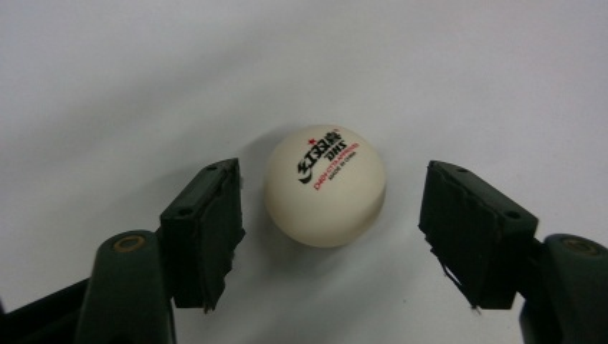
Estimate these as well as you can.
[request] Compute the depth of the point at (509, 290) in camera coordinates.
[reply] Roughly 6.9 cm
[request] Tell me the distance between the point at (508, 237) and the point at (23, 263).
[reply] Roughly 14.8 cm
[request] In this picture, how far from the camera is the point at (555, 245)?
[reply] Roughly 6.1 cm
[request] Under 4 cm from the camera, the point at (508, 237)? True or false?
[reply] False
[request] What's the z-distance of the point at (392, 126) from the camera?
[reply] Roughly 12.8 cm
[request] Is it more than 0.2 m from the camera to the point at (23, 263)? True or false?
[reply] False
